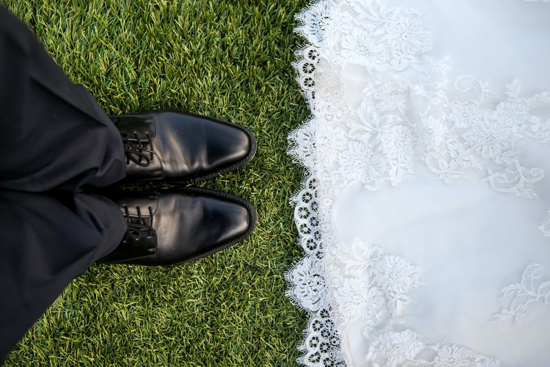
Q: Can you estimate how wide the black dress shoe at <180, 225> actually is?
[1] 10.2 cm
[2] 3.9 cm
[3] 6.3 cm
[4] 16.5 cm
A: 1
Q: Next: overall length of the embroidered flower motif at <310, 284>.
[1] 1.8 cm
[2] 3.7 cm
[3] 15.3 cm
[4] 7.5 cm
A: 4
